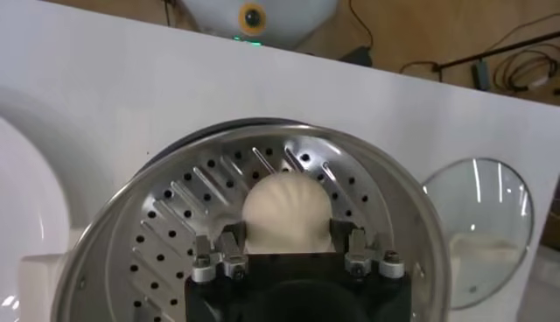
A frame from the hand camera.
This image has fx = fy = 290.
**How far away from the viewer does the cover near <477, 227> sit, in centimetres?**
51.9 cm

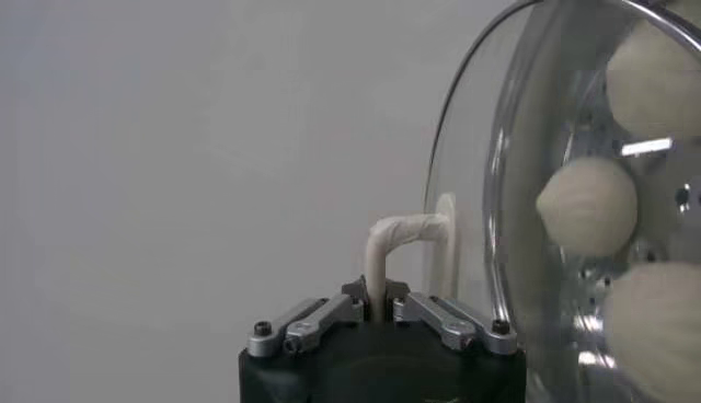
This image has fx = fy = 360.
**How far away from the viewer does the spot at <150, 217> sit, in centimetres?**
50.2 cm

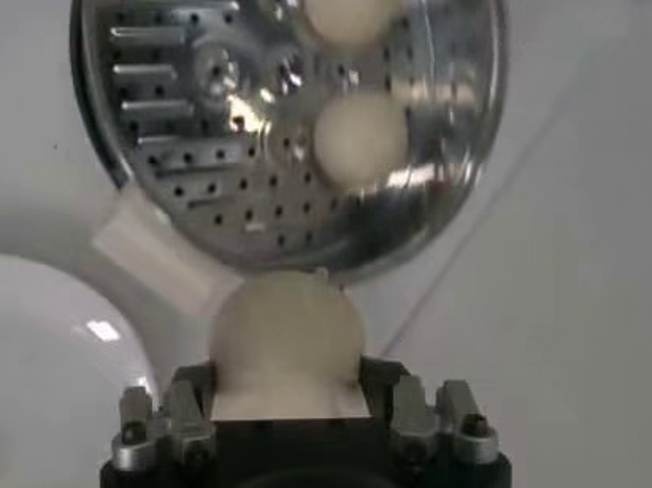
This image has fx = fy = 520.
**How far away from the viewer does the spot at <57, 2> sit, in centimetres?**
44.0 cm

